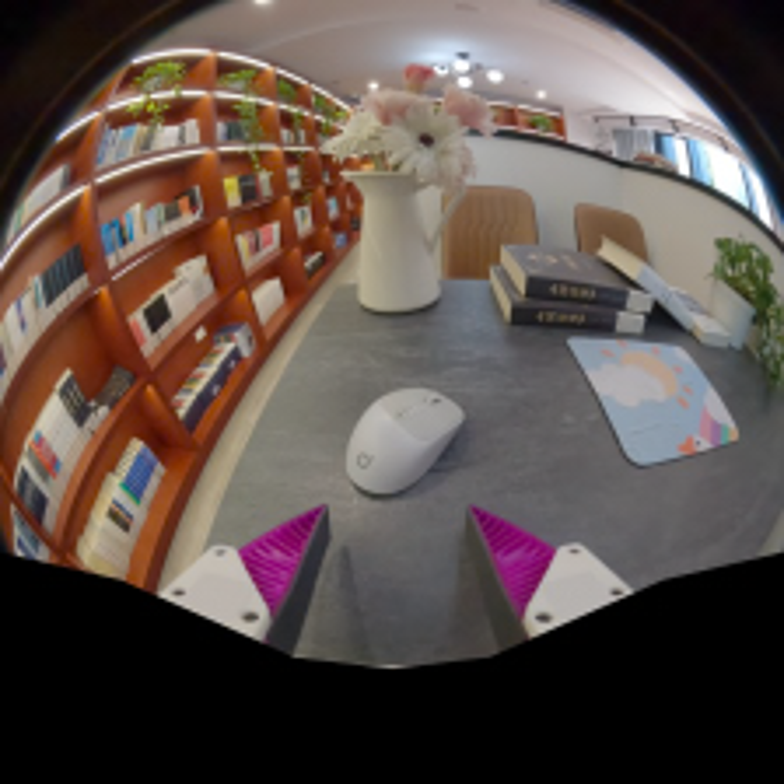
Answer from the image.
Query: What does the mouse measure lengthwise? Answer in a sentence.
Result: The true length of the mouse, not its pixel size, is 0.093 m.
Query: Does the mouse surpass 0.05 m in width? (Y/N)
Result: Y
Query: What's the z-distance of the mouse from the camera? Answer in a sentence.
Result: Measured from the camera, the mouse is 0.212 m away.
